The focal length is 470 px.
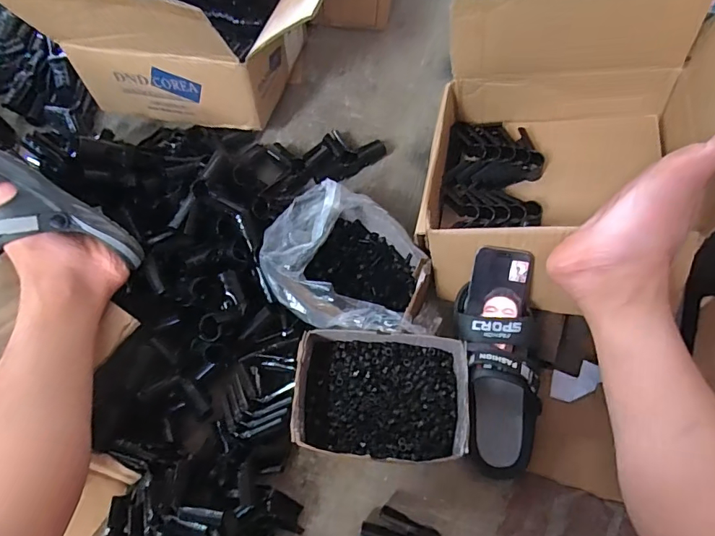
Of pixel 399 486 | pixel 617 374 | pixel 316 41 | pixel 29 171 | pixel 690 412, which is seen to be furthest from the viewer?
pixel 316 41

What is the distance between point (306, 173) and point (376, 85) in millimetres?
257

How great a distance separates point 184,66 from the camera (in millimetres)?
715

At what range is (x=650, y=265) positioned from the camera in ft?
1.586

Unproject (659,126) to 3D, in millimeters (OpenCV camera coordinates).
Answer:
(453, -212, 700)

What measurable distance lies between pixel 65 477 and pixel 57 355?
0.427ft

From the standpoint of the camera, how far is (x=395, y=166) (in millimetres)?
813

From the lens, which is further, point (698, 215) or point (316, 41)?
point (316, 41)

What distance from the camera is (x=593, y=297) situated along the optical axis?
51.4cm

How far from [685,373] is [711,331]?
17.0cm

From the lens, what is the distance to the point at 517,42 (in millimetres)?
641

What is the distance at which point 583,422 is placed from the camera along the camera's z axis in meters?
0.632

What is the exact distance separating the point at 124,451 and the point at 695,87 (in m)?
0.861

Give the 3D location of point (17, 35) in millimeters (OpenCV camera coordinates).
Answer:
(-666, -457, 914)

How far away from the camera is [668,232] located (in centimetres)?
47.7

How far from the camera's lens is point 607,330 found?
0.500 meters

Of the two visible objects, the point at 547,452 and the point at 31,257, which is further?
the point at 547,452

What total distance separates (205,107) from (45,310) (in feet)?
1.319

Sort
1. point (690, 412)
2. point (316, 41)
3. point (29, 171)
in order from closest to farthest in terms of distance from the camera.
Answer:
point (690, 412)
point (29, 171)
point (316, 41)

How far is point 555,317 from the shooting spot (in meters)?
0.644

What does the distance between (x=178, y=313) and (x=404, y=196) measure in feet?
1.347

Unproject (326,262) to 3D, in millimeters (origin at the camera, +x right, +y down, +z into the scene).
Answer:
(-47, -8, 701)

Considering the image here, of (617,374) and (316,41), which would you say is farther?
(316,41)
